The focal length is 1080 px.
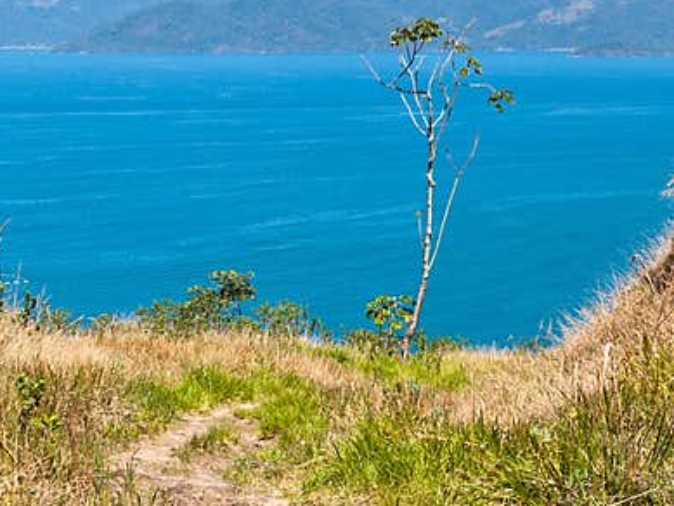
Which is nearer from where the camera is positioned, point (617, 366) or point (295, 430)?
point (617, 366)

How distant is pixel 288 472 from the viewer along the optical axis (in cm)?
880

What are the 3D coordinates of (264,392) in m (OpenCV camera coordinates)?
(-0.82, 1.58, 12.25)

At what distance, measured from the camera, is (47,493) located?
666cm

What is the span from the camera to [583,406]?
24.7 feet

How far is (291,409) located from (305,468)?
233 centimetres

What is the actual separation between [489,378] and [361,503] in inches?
197

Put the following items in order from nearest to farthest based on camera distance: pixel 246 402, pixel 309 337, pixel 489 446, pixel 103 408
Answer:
pixel 489 446 < pixel 103 408 < pixel 246 402 < pixel 309 337

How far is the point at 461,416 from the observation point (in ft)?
30.1

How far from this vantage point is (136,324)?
1870cm

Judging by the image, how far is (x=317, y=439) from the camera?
9.77 meters

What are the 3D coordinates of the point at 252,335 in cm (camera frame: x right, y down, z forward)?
(-133, 129, 1696)

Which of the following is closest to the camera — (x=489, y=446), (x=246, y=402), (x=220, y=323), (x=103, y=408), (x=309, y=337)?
(x=489, y=446)

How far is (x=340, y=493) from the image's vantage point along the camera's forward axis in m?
8.12

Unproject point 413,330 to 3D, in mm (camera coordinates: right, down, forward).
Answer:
(1798, 1811, 25298)

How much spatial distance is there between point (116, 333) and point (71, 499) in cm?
963

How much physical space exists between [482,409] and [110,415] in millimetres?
3565

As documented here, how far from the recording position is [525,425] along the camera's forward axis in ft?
25.7

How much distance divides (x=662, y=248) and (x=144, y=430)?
23.6 feet

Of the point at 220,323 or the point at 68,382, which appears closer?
the point at 68,382

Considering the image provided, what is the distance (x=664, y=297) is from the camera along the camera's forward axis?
11554 mm

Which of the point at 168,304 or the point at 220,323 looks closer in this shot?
the point at 220,323

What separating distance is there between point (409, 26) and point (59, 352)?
21.8 metres
